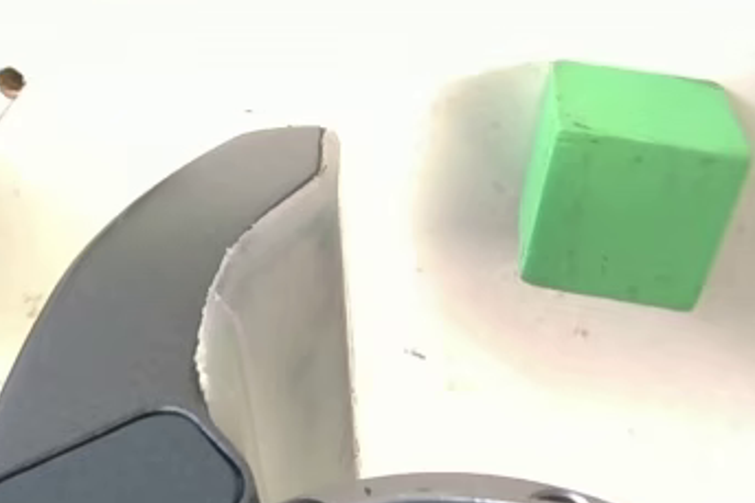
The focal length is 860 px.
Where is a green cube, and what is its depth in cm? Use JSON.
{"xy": [637, 170], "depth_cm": 17.6}
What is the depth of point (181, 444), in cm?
7.1
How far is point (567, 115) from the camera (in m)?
0.180
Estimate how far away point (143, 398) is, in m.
0.075
